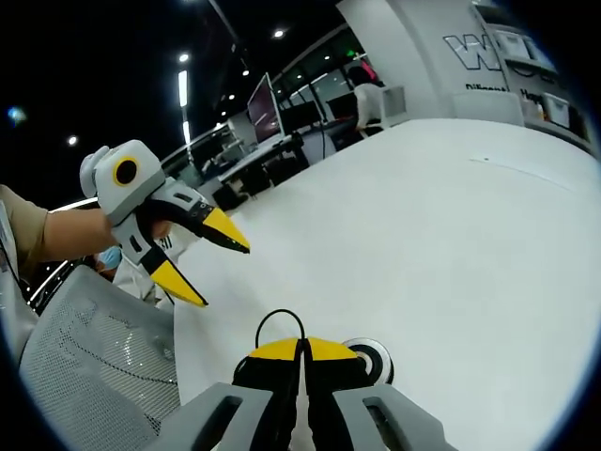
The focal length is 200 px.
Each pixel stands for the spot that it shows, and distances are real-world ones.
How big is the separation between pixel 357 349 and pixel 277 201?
381 millimetres

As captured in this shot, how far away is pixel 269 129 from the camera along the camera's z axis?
2.001 ft

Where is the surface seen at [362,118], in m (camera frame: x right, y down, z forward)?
(0.533, -1.066, 1.488)

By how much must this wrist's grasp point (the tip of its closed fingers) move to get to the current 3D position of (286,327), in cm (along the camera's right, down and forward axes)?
(-1.8, 1.7, 3.9)

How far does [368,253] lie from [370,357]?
0.119 meters

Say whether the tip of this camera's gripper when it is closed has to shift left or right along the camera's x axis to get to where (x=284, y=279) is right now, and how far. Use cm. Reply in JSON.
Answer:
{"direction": "left", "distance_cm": 2.5}

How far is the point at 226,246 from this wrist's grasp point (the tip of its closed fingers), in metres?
0.093

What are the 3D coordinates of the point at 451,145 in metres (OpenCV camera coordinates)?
(0.365, -0.230, 0.349)

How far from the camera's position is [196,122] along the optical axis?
3.283 metres

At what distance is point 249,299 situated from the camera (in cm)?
21.5

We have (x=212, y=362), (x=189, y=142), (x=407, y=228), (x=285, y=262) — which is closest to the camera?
(x=212, y=362)

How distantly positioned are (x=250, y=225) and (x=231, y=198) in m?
2.991

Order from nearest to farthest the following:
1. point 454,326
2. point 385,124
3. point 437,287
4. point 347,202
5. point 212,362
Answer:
point 454,326 < point 437,287 < point 212,362 < point 347,202 < point 385,124

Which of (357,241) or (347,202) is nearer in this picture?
(357,241)

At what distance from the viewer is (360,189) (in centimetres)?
33.0

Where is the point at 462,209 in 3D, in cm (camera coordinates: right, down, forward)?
(19.2, -3.4, 18.2)

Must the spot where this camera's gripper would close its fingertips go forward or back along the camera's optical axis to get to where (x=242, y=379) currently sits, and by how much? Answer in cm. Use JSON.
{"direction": "back", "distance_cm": 6.7}

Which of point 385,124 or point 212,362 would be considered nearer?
point 212,362

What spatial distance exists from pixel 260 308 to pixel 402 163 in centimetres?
37.6

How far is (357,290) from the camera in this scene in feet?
0.549

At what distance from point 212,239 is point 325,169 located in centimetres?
41.8

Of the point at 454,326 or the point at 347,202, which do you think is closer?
the point at 454,326

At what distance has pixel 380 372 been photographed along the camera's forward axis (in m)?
0.088

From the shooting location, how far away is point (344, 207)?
298 mm

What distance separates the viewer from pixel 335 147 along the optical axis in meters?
1.798

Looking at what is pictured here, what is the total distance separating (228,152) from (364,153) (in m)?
3.224

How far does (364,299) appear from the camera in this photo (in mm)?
157
